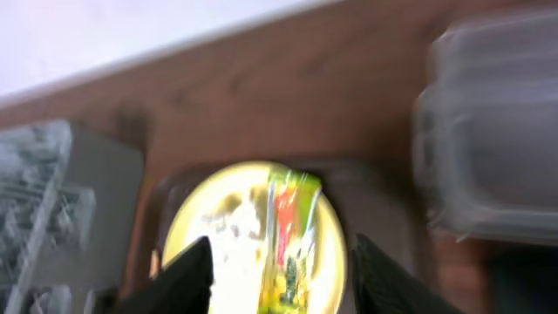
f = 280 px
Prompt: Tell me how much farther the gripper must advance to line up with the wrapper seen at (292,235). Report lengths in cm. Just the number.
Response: 13.6

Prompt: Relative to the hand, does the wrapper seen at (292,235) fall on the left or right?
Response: right

